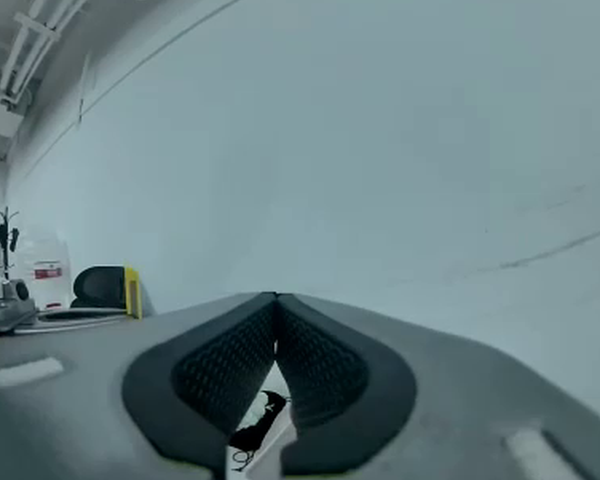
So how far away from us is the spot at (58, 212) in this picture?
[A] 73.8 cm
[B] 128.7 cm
[B] 128.7 cm
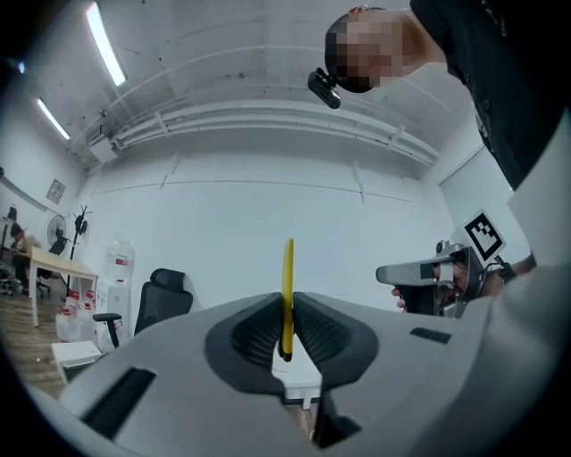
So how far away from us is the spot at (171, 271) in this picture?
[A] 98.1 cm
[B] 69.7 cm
[A] 98.1 cm
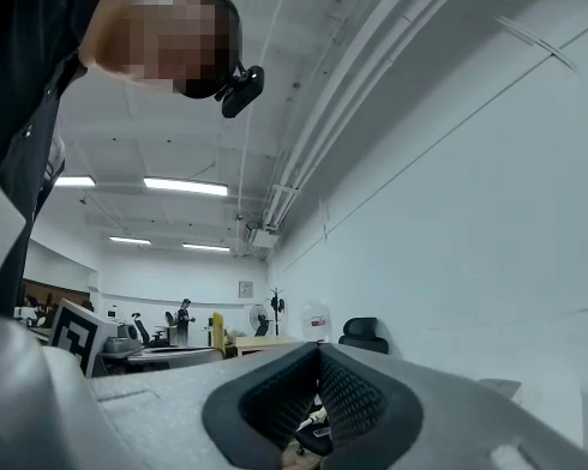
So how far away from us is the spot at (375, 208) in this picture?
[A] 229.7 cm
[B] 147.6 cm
[B] 147.6 cm
